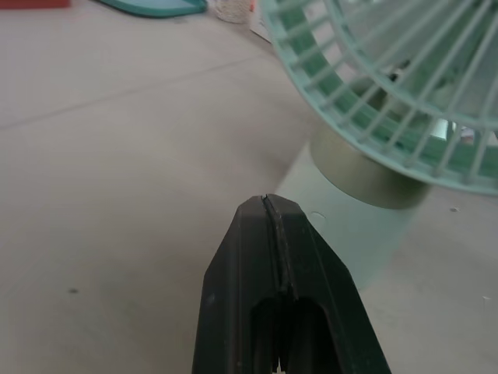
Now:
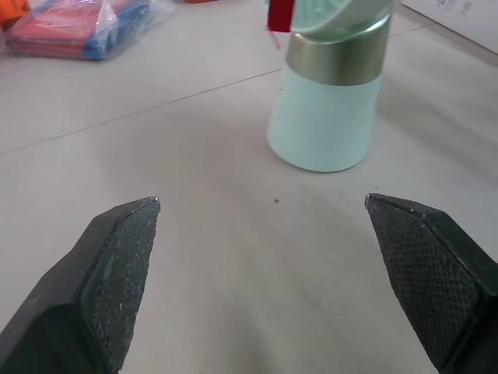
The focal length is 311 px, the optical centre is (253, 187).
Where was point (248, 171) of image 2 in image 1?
[38, 246]
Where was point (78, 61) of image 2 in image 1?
out of view
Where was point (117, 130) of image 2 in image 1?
out of view
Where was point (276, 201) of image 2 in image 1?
[75, 287]
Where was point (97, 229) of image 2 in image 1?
on the gripper
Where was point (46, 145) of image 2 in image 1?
out of view
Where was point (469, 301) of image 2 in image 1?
on the gripper
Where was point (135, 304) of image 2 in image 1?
on the gripper
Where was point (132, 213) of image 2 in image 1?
on the gripper
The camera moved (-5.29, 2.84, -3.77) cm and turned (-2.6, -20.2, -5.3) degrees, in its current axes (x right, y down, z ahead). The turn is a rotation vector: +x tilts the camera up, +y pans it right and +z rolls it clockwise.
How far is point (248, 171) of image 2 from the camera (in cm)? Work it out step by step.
In image 1: (38, 246)
Lens distortion: too large to triangulate
Depth by eye ≈ 24.1 cm
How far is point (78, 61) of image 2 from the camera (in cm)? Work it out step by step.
In image 1: out of view, so can't triangulate
Depth by eye ≈ 35.5 cm
